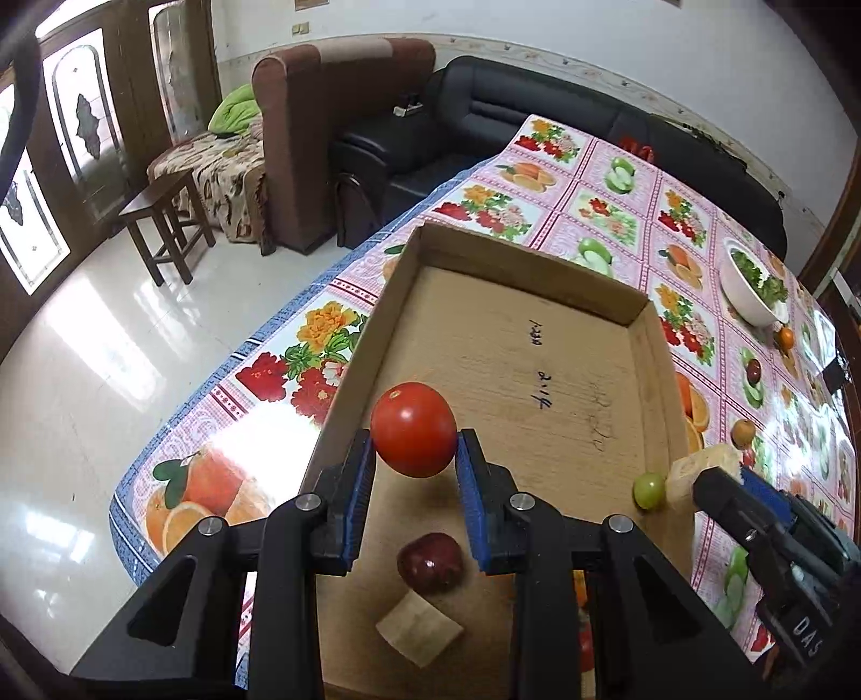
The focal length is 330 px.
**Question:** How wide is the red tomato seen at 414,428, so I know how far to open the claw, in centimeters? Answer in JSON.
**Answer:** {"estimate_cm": 2.9}

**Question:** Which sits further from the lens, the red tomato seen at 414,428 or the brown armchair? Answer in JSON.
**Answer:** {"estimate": "brown armchair"}

